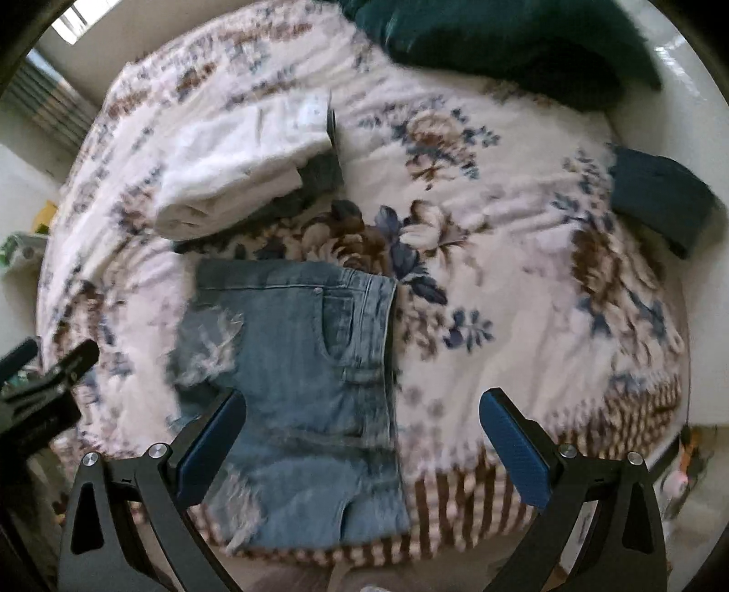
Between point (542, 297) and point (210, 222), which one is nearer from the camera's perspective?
point (210, 222)

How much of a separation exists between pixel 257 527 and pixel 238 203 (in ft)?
0.999

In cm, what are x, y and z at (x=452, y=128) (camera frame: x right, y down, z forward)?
(10.9, -22.0, 27.6)

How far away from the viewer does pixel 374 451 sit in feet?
0.709

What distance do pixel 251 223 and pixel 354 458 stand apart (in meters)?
0.237

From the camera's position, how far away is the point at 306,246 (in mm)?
254

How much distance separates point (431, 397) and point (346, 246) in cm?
15.5

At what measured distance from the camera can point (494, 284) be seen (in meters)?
0.242

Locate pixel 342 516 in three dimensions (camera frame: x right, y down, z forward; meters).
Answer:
(-0.019, 0.192, 0.205)

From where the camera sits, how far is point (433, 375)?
23.0 centimetres

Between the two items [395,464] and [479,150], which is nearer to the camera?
[395,464]

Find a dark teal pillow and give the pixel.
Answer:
(510, 46)

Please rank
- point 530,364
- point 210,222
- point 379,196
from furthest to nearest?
point 379,196
point 530,364
point 210,222

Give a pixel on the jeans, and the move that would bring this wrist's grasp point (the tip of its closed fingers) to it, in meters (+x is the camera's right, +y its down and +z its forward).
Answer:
(296, 387), offset (-0.057, 0.031, 0.097)

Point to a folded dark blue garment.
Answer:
(661, 196)

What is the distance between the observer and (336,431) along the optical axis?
0.218 meters

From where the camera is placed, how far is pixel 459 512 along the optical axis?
8.00 inches

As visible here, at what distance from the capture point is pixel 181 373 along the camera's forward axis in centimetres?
23.3

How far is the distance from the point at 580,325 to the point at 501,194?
165 mm

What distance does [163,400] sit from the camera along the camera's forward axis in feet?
0.754
